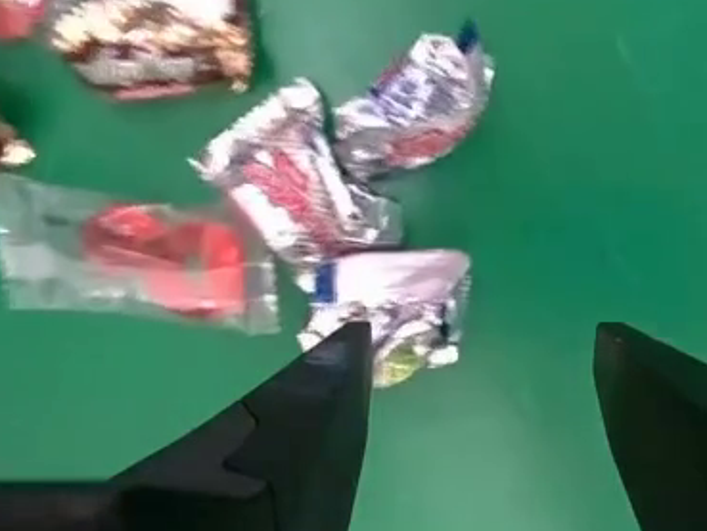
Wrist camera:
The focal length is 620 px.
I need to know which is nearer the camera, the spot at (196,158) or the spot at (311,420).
the spot at (311,420)
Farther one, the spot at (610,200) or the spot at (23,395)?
the spot at (23,395)
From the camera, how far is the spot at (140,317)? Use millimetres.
180 millimeters
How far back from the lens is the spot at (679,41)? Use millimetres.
145 millimeters
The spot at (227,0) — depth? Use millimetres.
158 millimeters
